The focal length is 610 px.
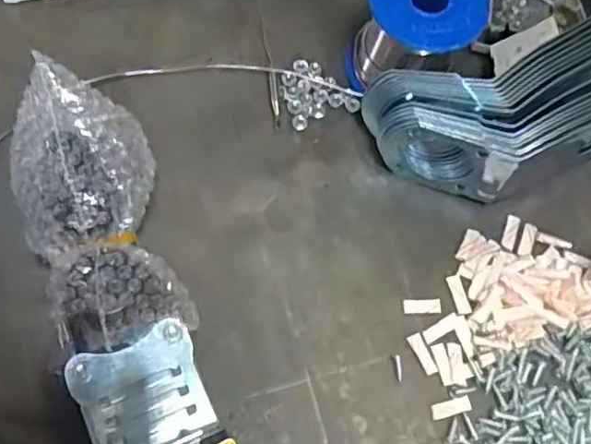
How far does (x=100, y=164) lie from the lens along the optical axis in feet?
0.898

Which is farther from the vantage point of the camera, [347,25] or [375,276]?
[347,25]

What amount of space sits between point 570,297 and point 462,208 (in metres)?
0.071

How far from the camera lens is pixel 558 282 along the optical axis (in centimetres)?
33.0

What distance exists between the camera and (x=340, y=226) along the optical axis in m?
0.337

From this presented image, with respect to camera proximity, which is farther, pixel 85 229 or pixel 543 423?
pixel 543 423

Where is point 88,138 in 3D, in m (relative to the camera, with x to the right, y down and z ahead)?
(-0.097, -0.039, 0.278)

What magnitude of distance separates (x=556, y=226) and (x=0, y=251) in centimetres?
30.6

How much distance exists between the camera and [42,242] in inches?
10.78

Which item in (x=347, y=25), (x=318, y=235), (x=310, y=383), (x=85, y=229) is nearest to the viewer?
(x=85, y=229)

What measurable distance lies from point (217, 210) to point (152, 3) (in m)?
0.144

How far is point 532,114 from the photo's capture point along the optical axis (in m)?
0.315

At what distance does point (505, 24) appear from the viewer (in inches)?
14.57

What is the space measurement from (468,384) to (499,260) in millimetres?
70

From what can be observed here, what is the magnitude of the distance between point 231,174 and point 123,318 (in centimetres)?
11.6

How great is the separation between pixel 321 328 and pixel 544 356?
0.376ft

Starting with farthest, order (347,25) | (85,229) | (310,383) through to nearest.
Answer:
(347,25), (310,383), (85,229)

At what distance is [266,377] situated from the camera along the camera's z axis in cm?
30.1

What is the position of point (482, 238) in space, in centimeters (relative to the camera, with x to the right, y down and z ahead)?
(10.1, 0.9, 34.3)

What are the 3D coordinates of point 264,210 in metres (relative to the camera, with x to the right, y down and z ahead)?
(-0.018, -0.006, 0.332)

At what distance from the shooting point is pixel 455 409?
1.008 ft

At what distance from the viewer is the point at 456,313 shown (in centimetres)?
32.6

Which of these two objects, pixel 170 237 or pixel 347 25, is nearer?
pixel 170 237
